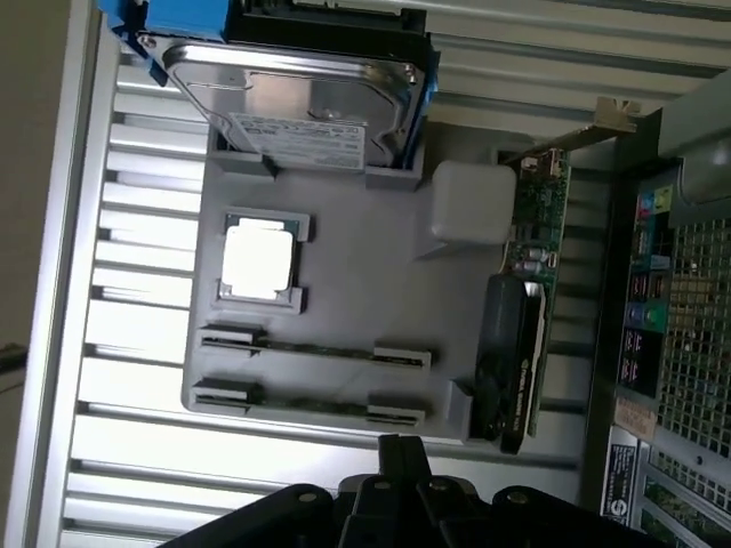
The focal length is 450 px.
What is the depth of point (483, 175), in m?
0.161
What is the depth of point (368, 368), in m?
0.298
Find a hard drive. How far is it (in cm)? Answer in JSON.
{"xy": [305, 86], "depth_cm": 16.7}
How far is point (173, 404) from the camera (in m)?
0.305
